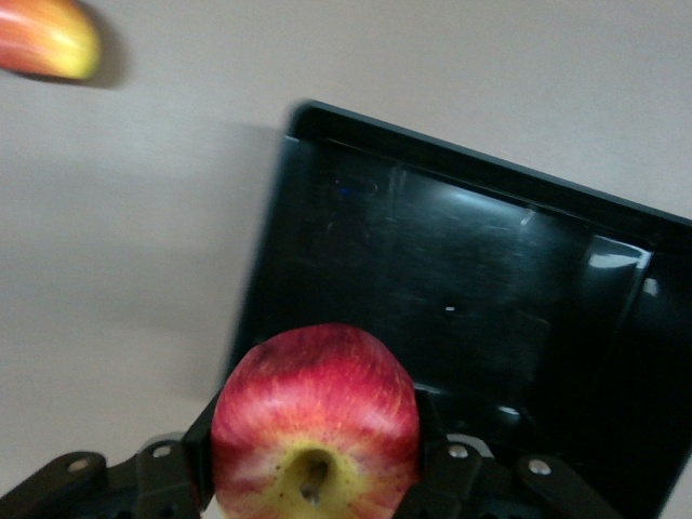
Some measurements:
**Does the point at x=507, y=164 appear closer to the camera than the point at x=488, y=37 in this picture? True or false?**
true

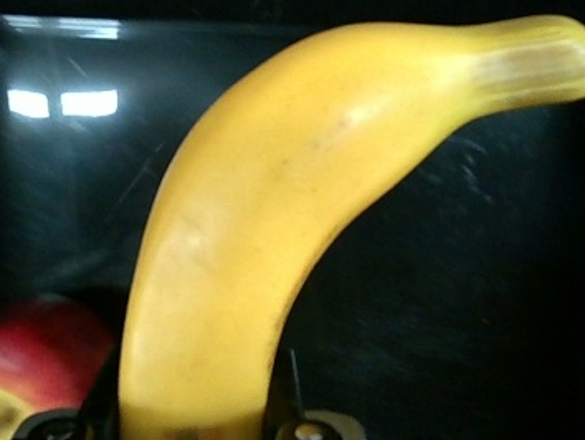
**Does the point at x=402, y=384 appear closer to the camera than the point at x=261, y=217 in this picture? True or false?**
false

